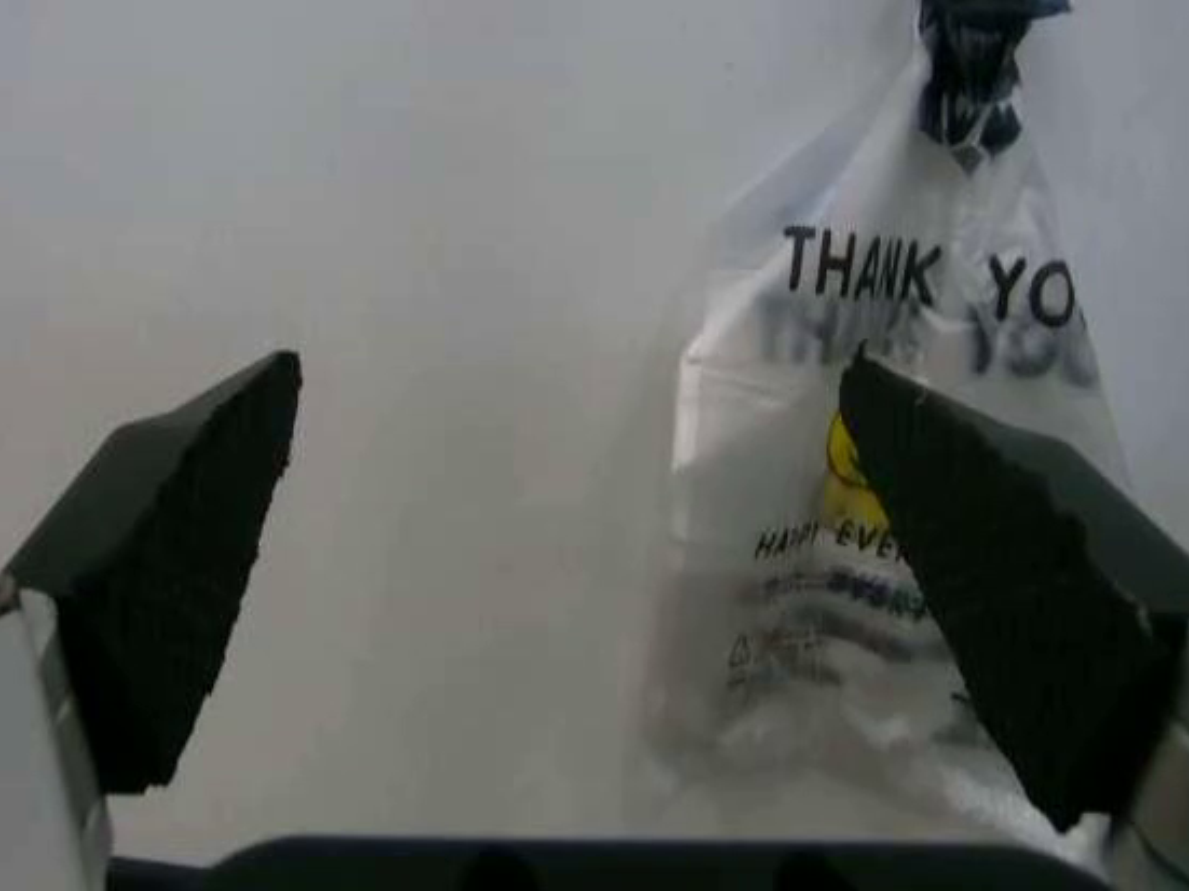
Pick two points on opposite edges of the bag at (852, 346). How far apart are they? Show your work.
Physical size ≈ 24.0 cm
Opposite edges: (698, 329), (1097, 375)
Apparent size = √((1097 − 698)² + (375 − 329)²) = 402 px
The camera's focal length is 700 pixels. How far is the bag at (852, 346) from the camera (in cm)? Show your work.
Depth = focal length × physical size / apparent size = 700 × 24.0 / 402 = 41.8 cm
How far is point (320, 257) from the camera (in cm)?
45.5
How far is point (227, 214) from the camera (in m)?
0.450
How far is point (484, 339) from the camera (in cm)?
46.5
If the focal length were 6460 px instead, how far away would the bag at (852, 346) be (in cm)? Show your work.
Depth = focal length × physical size / apparent size = 6460 × 24.0 / 402 = 385.7 cm
